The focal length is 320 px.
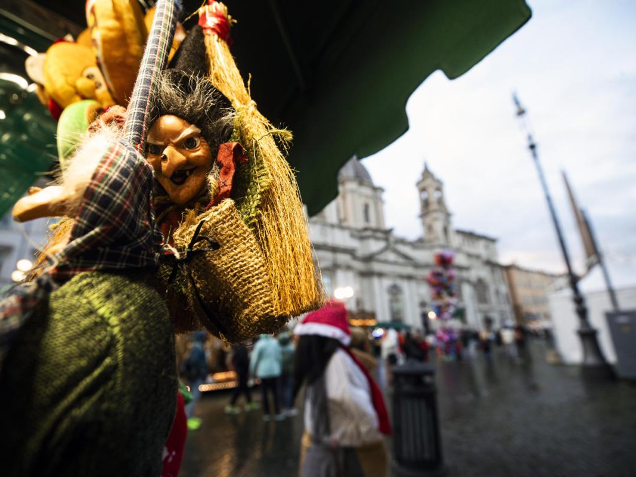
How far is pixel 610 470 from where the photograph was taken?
11.3 ft

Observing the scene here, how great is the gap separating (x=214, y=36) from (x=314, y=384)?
2.61 m

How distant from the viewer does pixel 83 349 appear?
1.71 feet

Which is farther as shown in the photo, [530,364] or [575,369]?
[530,364]

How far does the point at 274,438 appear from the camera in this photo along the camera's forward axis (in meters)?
5.27

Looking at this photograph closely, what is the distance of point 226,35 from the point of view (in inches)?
46.8

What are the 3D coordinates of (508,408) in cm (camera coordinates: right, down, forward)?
(380, 340, 646)

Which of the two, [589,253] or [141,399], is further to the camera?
[589,253]

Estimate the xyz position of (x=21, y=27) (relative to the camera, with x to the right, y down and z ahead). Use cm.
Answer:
(-192, -137, 202)

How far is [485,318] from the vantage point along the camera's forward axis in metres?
44.0

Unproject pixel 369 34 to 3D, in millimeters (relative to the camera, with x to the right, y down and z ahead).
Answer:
(239, -959, 1503)

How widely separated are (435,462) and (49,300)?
433 centimetres

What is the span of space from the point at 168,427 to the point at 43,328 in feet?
1.27

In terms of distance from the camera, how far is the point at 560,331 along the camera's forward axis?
1339cm

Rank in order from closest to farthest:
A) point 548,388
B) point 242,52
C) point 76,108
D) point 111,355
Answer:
point 111,355 → point 76,108 → point 242,52 → point 548,388

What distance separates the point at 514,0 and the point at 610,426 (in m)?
6.45

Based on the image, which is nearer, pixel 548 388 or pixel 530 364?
pixel 548 388

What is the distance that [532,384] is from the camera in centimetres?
884

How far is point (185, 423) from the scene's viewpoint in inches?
44.0

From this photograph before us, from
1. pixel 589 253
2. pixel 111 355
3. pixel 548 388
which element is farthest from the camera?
pixel 589 253

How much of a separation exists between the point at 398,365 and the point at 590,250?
3002 centimetres

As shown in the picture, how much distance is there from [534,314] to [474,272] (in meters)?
21.9

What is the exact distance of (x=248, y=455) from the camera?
4.52 metres
